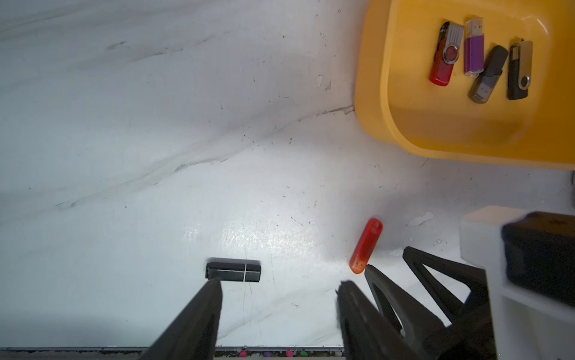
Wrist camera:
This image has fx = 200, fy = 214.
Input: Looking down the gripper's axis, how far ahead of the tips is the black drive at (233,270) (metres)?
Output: roughly 0.085 m
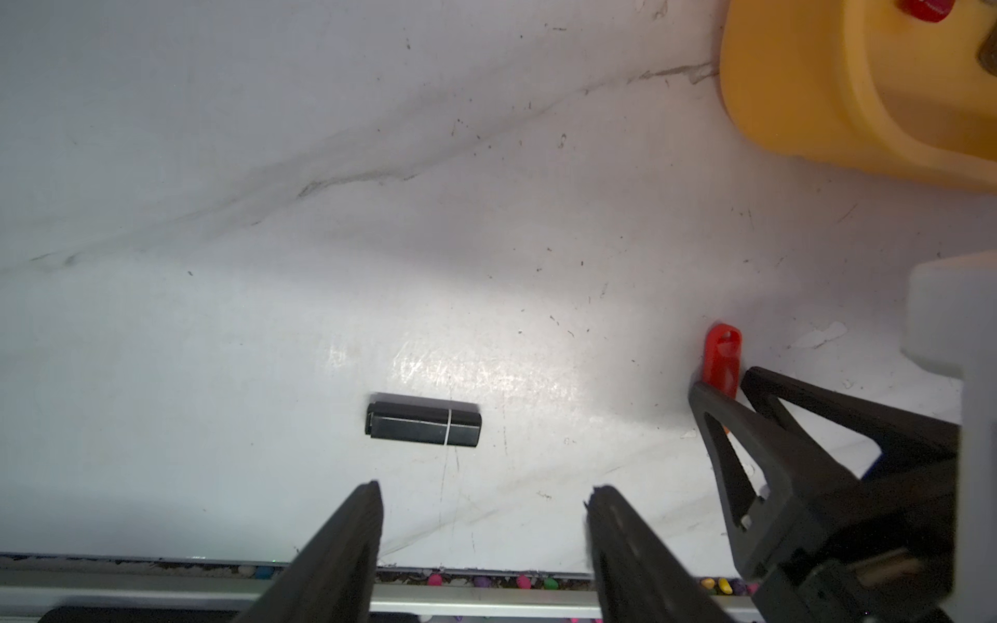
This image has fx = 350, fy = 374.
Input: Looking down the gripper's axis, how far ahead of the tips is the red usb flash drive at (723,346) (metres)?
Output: roughly 0.096 m
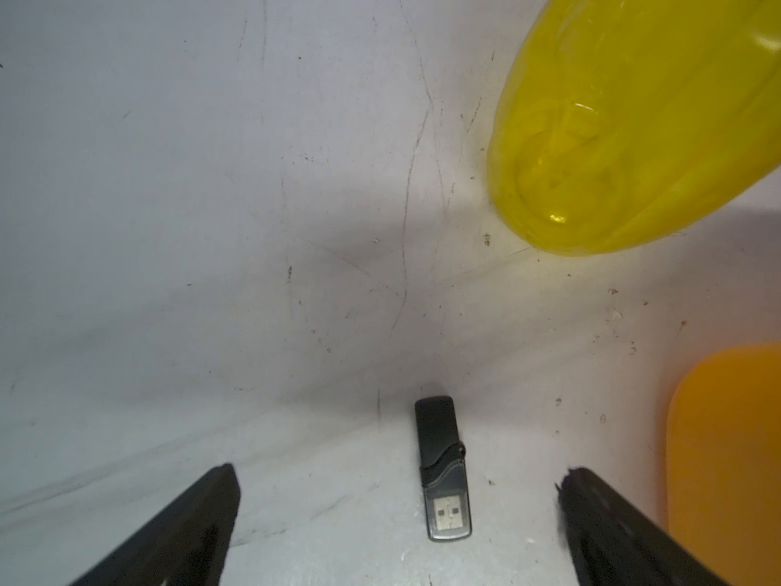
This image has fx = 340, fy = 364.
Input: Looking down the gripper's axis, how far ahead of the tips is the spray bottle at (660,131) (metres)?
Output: roughly 0.037 m
